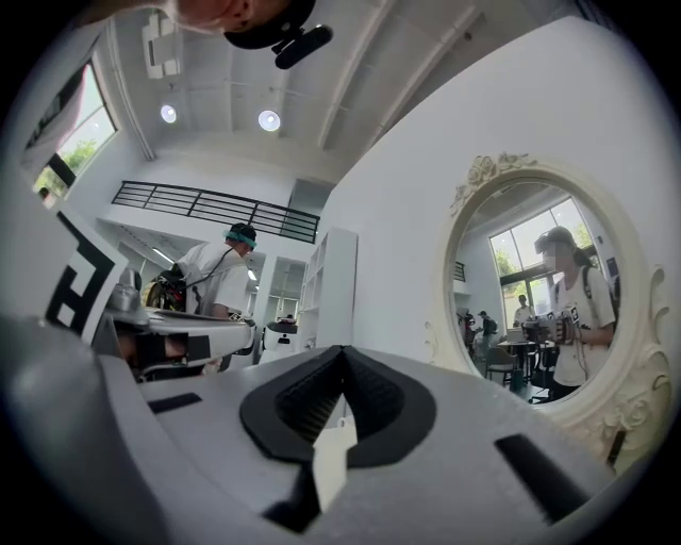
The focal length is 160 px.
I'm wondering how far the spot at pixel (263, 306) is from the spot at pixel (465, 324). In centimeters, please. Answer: 310.9 cm
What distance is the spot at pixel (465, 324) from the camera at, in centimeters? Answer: 40.0 cm
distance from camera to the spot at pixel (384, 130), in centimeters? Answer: 352.0 cm
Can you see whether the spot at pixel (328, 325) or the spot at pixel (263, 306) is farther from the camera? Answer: The spot at pixel (263, 306)
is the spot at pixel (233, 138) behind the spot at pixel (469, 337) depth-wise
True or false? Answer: True
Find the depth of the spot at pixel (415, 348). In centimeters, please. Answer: 50.9 cm
